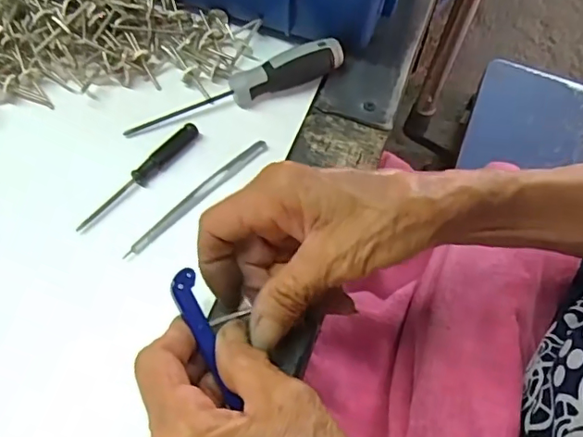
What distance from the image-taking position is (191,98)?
361mm

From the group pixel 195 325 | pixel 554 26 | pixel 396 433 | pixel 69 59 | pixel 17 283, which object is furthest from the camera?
pixel 554 26

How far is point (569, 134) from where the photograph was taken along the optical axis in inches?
42.66

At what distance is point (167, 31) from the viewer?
0.38 meters

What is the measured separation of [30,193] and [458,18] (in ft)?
2.70

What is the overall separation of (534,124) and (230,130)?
927mm

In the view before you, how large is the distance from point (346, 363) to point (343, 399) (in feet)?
0.07

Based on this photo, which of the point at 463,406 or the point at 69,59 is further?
the point at 69,59

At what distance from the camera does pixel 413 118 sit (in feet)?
3.66

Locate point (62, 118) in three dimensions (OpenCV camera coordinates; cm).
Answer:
(-14.7, -6.4, 34.6)

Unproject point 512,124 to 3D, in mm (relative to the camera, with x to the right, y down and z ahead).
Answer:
(450, -191, 1103)

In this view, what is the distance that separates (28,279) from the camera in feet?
0.96

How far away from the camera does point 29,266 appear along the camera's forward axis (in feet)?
0.96

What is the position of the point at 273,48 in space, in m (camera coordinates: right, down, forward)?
(-0.013, -0.122, 0.389)

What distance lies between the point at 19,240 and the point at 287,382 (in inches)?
7.20

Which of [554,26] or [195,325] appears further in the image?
[554,26]

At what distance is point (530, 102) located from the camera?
1.13 metres

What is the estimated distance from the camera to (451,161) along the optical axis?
1170 mm

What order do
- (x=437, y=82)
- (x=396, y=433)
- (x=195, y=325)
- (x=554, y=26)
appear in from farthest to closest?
1. (x=554, y=26)
2. (x=437, y=82)
3. (x=396, y=433)
4. (x=195, y=325)

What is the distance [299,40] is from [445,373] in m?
0.24

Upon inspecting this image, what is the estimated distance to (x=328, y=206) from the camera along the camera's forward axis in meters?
0.23

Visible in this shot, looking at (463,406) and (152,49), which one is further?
(152,49)

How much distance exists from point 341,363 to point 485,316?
93 millimetres
